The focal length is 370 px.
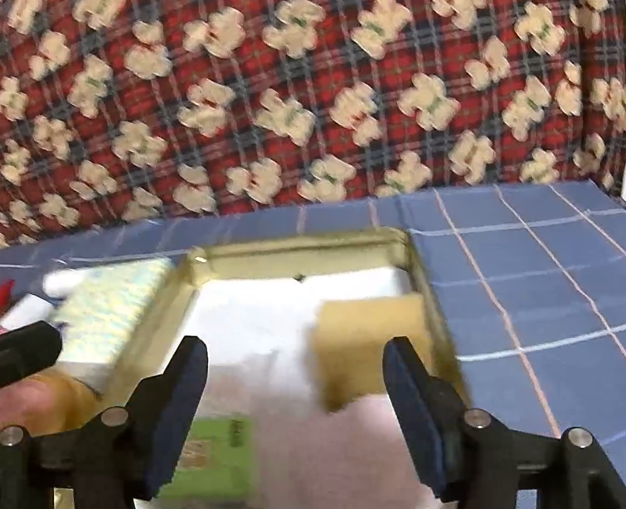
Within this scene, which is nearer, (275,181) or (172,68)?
(172,68)

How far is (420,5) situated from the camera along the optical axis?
0.363 m

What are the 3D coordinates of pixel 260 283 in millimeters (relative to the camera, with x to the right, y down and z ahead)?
(-48, 27, 338)

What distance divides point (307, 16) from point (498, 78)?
0.833 feet

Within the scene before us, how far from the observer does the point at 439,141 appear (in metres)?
0.455

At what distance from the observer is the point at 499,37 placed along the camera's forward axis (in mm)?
371

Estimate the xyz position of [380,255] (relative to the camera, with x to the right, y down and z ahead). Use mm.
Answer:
(59, 1, 325)

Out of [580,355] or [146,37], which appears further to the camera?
[146,37]

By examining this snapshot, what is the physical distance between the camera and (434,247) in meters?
0.372

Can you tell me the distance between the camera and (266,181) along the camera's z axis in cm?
49.8

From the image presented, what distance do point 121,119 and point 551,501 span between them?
535 mm

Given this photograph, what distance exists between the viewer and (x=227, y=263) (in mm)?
334

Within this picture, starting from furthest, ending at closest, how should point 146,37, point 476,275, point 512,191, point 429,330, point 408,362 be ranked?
point 512,191 → point 146,37 → point 476,275 → point 429,330 → point 408,362

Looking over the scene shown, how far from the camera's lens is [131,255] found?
1.459 ft

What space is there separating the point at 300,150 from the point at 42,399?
1.329 feet

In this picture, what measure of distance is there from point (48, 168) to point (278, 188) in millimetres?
362

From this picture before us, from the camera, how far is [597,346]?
21.7 centimetres

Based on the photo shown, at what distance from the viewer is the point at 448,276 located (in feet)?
1.079

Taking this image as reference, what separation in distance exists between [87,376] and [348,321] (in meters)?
0.182

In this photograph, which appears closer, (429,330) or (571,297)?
(429,330)

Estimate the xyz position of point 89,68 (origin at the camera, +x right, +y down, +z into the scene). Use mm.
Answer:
(-290, -244, 379)

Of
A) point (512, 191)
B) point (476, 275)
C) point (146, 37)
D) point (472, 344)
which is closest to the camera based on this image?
point (472, 344)

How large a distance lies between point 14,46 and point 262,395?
56.9cm
